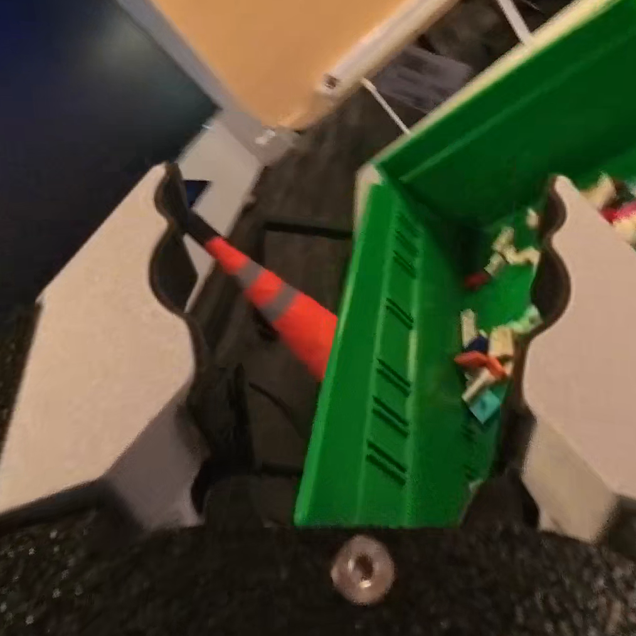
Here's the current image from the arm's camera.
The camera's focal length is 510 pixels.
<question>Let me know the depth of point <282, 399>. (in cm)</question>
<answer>207.6 cm</answer>
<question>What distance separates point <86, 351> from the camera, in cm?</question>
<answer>8.3 cm</answer>
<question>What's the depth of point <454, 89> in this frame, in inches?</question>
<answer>87.6 in</answer>
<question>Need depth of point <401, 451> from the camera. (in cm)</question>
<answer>25.1 cm</answer>
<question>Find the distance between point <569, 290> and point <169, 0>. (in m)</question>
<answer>0.465 m</answer>
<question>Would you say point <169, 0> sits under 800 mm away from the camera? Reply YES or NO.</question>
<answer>YES</answer>
